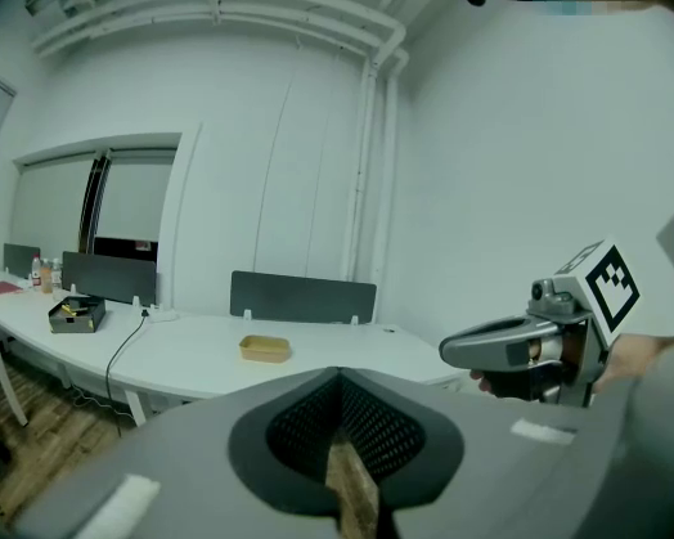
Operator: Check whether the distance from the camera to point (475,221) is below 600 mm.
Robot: no
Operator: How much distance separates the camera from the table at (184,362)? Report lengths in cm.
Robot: 47.8 cm
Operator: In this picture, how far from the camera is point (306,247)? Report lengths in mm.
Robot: 1143 mm
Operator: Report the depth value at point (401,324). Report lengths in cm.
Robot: 117.5 cm
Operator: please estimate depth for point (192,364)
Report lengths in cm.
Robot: 47.8 cm
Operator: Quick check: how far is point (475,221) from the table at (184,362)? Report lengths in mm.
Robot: 1307 mm
